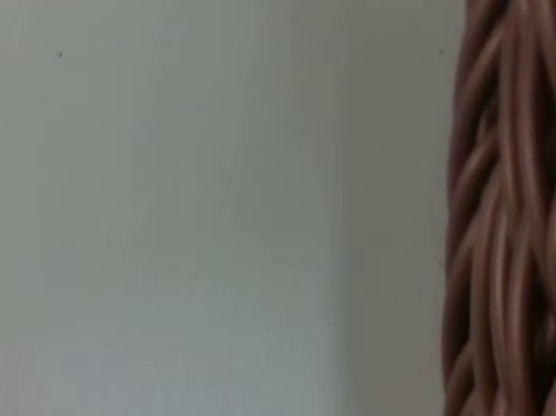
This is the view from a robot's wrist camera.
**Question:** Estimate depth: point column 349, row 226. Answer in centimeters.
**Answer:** roughly 27.8 cm

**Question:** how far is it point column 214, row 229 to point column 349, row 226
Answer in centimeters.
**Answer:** roughly 4.1 cm

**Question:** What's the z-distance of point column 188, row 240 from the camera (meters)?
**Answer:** roughly 0.255 m

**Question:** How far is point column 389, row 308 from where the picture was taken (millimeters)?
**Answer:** roughly 286 mm

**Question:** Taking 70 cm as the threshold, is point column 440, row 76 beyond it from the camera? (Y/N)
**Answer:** N

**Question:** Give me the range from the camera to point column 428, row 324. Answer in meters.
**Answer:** roughly 0.291 m

